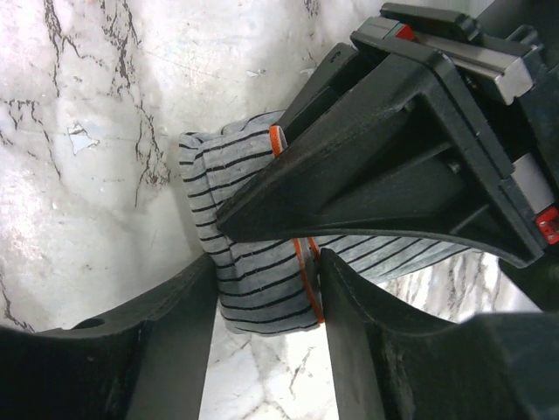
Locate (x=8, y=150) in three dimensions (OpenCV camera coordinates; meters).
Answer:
(-0.093, -0.021, 0.115)

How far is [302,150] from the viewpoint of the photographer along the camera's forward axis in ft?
0.342

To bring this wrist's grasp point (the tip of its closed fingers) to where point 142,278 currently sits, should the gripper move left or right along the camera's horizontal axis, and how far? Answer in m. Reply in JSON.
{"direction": "left", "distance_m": 0.052}

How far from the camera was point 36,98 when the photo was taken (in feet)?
0.376

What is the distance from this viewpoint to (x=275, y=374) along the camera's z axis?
0.184 meters

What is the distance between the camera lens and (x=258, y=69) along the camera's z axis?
14.1 cm

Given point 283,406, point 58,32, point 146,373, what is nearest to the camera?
point 146,373

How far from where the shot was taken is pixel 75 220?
128 millimetres

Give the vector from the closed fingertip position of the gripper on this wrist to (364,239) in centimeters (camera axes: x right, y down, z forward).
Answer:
(4.2, -0.8, 0.2)

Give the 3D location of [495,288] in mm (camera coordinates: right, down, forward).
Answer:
(153, 54, 242)

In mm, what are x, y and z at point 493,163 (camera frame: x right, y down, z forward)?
(63, -14, 101)

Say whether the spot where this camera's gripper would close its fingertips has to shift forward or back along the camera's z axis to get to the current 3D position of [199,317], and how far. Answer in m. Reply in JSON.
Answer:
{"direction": "back", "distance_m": 0.038}

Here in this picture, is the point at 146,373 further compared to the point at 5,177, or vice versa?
the point at 5,177

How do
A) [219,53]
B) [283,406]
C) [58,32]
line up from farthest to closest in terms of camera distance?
[283,406]
[219,53]
[58,32]

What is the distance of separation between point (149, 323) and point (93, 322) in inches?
0.50

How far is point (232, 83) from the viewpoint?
13.8cm

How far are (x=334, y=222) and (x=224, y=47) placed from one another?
0.263 feet

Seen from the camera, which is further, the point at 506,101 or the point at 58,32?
the point at 58,32

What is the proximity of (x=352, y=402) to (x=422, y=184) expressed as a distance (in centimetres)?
7.3

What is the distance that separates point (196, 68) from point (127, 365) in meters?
0.109

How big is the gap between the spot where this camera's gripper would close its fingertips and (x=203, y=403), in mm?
86

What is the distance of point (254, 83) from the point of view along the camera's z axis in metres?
0.142

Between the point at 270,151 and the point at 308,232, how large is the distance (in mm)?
32

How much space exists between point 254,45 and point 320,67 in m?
0.029

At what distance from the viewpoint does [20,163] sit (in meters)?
0.117

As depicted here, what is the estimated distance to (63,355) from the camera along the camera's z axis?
46 mm

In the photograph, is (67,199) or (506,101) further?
(67,199)
